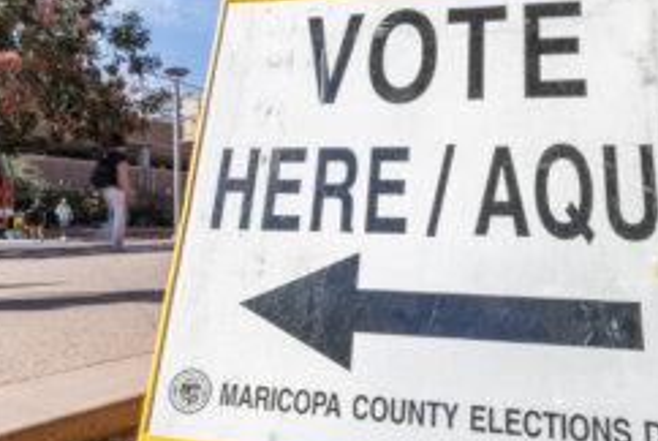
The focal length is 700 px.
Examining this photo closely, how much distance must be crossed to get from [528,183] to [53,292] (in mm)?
4565

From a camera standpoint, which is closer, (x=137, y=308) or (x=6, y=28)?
(x=137, y=308)

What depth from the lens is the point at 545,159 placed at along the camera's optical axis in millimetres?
1294

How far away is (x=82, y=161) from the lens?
32330mm

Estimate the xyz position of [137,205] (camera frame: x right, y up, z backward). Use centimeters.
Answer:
(-794, 62, -2795)

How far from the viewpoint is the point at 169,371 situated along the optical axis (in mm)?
1341

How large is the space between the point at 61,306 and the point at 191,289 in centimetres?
331

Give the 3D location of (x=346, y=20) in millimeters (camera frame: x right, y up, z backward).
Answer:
(30, 419, -1473)

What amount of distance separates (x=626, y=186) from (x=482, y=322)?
338 mm

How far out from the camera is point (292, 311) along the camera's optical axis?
1316 millimetres

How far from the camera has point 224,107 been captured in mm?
1488

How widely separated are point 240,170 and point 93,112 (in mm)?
12892

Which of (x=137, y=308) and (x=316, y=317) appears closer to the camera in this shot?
(x=316, y=317)

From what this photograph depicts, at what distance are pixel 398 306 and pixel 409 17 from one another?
23.4 inches

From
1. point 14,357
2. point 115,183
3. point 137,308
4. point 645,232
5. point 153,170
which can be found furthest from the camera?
point 153,170

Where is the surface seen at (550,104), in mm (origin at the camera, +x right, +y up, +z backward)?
(399, 212, -1321)

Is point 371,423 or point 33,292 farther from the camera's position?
point 33,292

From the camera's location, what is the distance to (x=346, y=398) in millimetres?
1249

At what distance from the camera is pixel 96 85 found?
1311 centimetres

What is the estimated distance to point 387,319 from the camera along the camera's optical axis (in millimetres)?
1279

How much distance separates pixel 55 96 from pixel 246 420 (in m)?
11.8

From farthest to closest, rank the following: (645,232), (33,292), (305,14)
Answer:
(33,292) → (305,14) → (645,232)

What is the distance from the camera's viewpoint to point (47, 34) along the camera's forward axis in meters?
11.5
